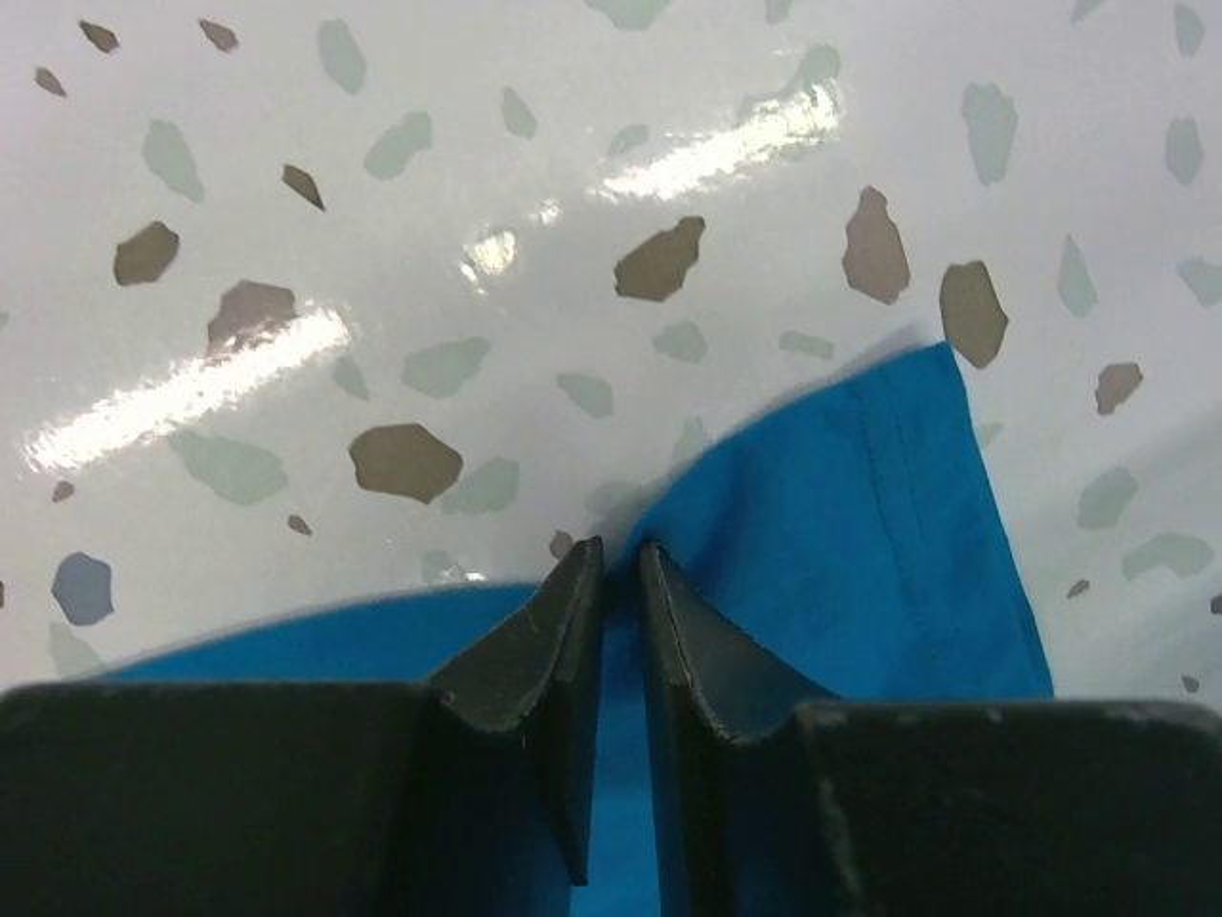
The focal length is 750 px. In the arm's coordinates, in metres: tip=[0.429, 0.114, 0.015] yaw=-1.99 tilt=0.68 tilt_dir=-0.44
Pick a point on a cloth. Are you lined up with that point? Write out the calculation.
Cloth: at (837, 526)
Going straight down, the gripper lands at: (619, 557)
Offset right in the image ≈ 0.044 m
Offset up in the image ≈ 0.007 m
Image right, in the arm's axes = (cos(yaw), sin(yaw)) = (cos(-1.99), sin(-1.99)) = (-0.407, -0.913)
Image up, in the arm's axes = (-sin(yaw), cos(yaw)) = (0.913, -0.407)
Move = offset right × image right + offset up × image up = 0.044 × (-0.407, -0.913) + 0.007 × (0.913, -0.407) = (-0.012, -0.043) m
New position = tip + move = (0.429, 0.114) + (-0.012, -0.043) = (0.417, 0.071) m
Length of the move = √((-0.012)² + (-0.043)²) = 0.045 m
Lined up (within 0.02 m)? 0.045 ≥ 0.02, so no
